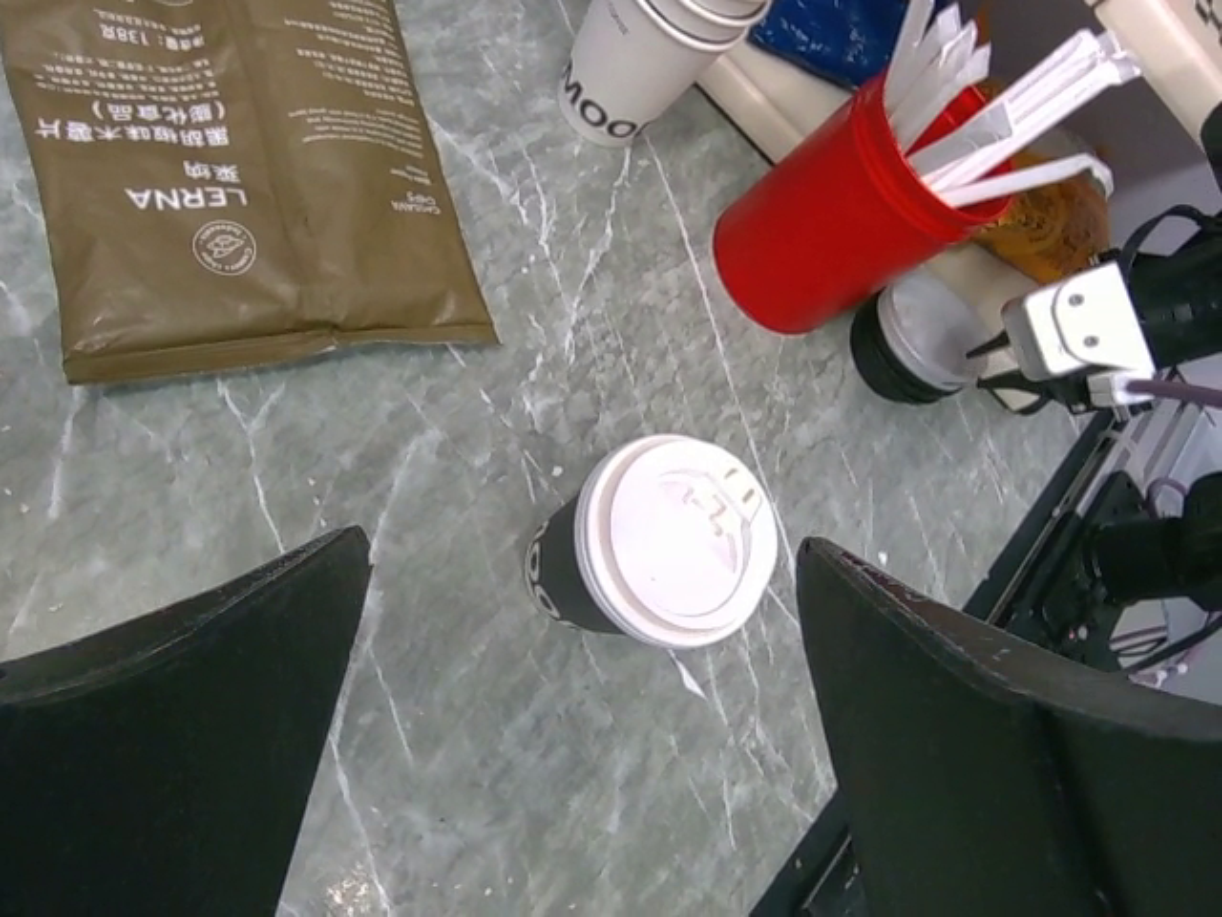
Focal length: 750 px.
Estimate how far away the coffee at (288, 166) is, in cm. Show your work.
Physical size ≈ 18.2 cm
Edges: (40, 192), (433, 151)
Apparent size = √((433 - 40)² + (192 - 151)²) = 395 px
Depth = focal length × physical size / apparent size = 750 × 18.2 / 395 = 34.6 cm
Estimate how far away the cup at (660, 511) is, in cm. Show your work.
Physical size ≈ 8.3 cm
Edges: (634, 636), (677, 437)
Apparent size = √((677 - 634)² + (636 - 437)²) = 204 px
Depth = focal length × physical size / apparent size = 750 × 8.3 / 204 = 30.5 cm
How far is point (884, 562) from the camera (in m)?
0.513
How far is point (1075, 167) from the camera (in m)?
0.401
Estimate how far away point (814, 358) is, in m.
0.531
